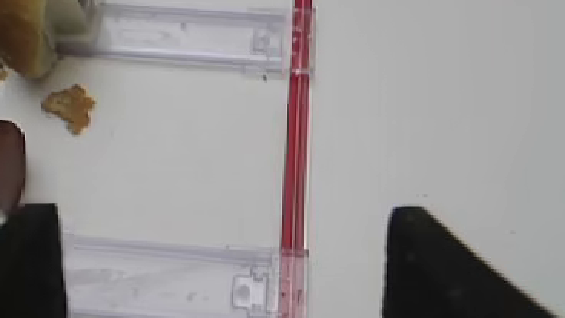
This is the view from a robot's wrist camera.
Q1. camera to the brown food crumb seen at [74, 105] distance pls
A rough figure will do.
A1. Its depth is about 38 cm.

